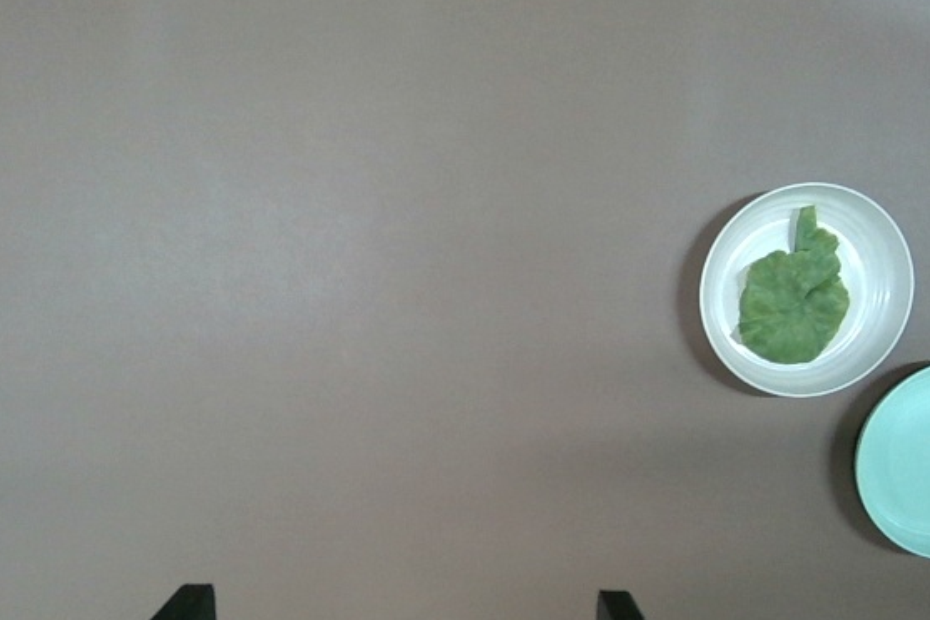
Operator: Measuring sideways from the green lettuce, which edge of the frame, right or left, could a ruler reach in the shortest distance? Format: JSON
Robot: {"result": "right"}
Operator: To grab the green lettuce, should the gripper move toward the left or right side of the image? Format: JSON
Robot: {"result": "right"}
